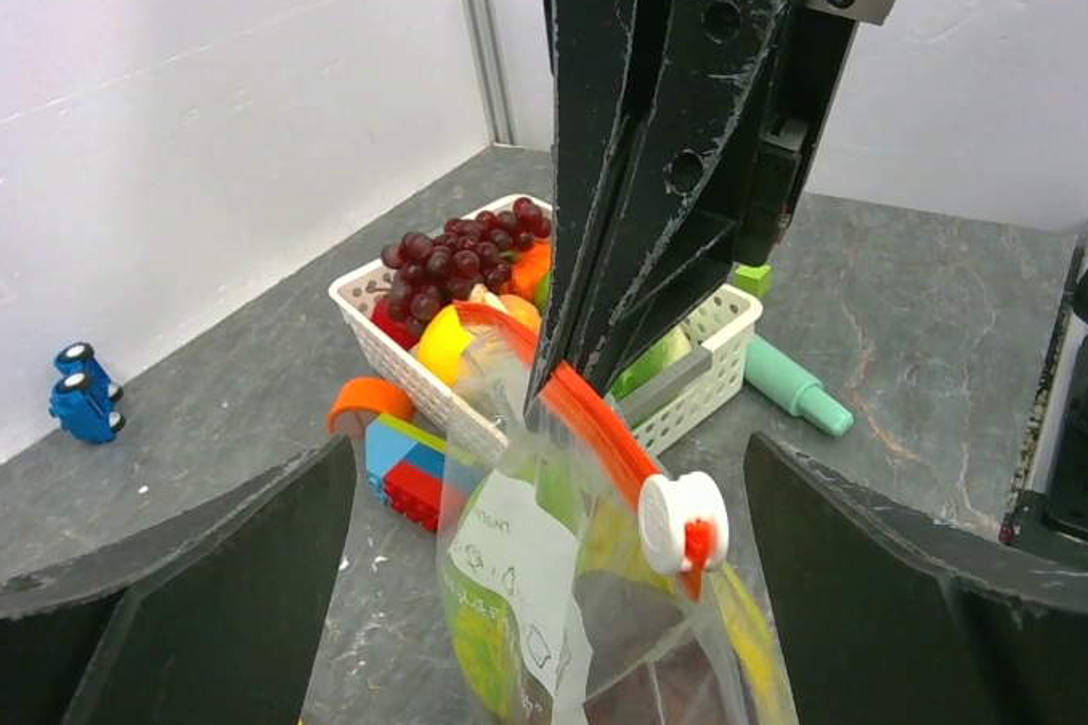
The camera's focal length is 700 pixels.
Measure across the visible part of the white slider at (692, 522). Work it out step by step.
Physical size ≈ 1.6 cm
Edges: (638, 527), (728, 520)
Apparent size = √((728 − 638)² + (527 − 520)²) = 90 px
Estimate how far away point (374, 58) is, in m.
0.818
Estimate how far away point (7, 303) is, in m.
0.588
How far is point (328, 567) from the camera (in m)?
0.131
